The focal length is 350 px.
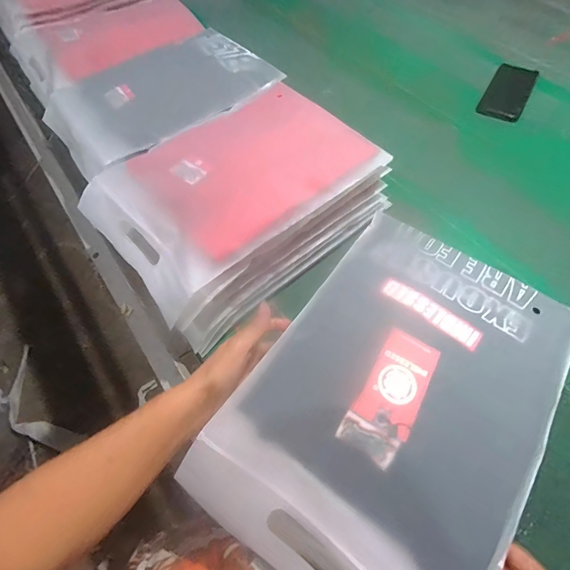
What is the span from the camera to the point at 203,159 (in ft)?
1.510

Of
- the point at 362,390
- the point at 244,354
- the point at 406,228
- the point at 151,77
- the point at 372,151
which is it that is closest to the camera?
the point at 362,390

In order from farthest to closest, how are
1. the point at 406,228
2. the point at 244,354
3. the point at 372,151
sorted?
the point at 372,151 > the point at 406,228 > the point at 244,354

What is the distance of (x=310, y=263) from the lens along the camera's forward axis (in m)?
0.509

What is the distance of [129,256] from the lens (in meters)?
0.457

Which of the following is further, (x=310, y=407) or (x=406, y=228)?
(x=406, y=228)

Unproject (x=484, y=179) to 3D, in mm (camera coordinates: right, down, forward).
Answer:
(461, -244, 813)

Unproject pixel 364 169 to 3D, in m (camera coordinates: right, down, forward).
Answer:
(0.105, -0.152, 0.464)

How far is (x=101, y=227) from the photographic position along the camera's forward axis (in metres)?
0.482

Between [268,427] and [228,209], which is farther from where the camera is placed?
[228,209]

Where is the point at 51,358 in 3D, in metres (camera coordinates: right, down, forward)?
(-0.935, 0.292, 1.404)

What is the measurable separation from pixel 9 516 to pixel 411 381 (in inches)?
13.42

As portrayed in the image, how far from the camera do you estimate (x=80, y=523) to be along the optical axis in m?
0.287

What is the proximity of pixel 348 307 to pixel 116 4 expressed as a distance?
0.948 m

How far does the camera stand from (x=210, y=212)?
41.9cm

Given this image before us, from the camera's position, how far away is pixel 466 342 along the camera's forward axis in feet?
1.096

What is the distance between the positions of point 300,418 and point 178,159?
35.8 cm

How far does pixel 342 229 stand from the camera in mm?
514

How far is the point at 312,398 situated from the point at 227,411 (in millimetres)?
78

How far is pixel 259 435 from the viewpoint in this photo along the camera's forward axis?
31.3 centimetres

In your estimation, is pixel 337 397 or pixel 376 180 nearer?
pixel 337 397

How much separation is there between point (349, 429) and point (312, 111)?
0.439 meters

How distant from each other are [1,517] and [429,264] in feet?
1.440
